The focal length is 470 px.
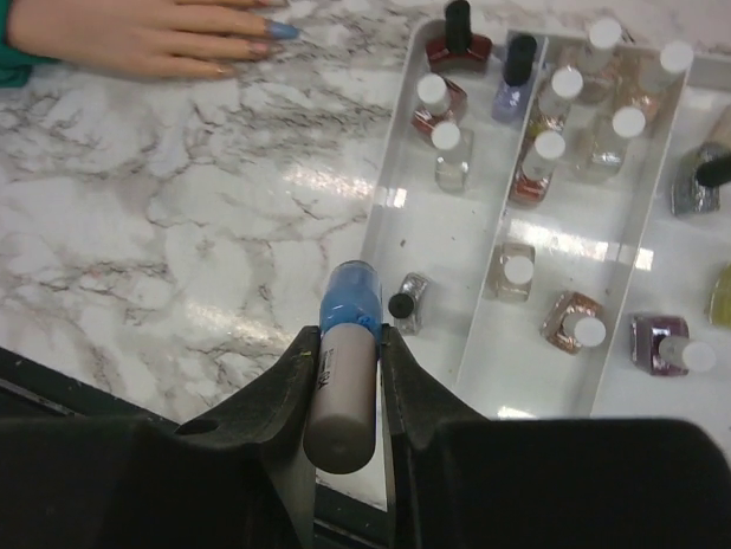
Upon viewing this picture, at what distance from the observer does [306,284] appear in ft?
1.131

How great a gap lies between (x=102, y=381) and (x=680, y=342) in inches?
16.32

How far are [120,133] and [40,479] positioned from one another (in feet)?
1.324

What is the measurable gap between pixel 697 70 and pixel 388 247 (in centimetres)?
21.4

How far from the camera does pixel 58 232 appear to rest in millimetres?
394

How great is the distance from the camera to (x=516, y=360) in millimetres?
310

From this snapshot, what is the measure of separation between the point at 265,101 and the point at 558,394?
0.970 feet

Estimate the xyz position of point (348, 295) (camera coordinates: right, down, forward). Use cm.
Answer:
(-0.5, 0.7, 14.6)

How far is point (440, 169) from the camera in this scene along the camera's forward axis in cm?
28.5

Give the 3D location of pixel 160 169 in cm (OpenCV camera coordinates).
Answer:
(-16.4, -8.3, 37.0)

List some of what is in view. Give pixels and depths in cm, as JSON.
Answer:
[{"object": "grey cap", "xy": [348, 366], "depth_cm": 11.3}, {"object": "white tray", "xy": [386, 200], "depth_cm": 32.5}]

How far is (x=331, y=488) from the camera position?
345mm

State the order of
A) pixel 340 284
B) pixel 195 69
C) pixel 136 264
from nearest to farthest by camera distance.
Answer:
pixel 340 284 < pixel 195 69 < pixel 136 264

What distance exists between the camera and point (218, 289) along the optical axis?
361mm

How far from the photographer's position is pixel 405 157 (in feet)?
1.065

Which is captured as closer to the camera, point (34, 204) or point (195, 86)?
point (195, 86)

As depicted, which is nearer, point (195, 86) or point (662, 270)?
point (662, 270)

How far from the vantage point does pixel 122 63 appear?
1.138 ft
